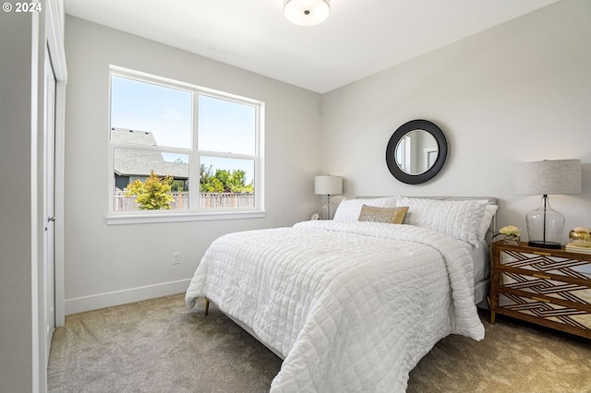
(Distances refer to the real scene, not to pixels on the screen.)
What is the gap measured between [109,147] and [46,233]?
1.17m

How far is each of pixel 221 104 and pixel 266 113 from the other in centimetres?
59

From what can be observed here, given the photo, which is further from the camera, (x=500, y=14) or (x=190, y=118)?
(x=190, y=118)

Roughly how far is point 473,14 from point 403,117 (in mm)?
1154

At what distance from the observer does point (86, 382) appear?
1.56m

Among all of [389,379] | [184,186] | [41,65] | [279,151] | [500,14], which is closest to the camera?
[41,65]

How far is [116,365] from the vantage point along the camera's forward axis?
1714mm

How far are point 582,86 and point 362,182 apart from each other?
220cm

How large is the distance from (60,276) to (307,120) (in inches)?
133

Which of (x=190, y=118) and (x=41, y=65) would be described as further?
(x=190, y=118)

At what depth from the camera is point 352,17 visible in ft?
8.16

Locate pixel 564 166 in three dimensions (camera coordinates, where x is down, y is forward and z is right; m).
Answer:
(-0.22, 2.02, 1.94)

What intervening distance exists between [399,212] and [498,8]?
6.26ft

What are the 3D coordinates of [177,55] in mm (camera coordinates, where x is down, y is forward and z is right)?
(-1530, 3037, -1279)

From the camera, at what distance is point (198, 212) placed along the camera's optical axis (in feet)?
10.6

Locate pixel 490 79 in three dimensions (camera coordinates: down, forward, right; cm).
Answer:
(-112, 267, 187)

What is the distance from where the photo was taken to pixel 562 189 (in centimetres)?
202

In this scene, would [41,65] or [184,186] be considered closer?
[41,65]

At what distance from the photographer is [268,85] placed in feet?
12.3

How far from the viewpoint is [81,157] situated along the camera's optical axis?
2516 mm

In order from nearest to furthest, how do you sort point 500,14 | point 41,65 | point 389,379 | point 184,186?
point 41,65, point 389,379, point 500,14, point 184,186

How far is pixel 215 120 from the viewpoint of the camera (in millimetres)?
3475

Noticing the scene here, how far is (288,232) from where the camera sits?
8.00ft
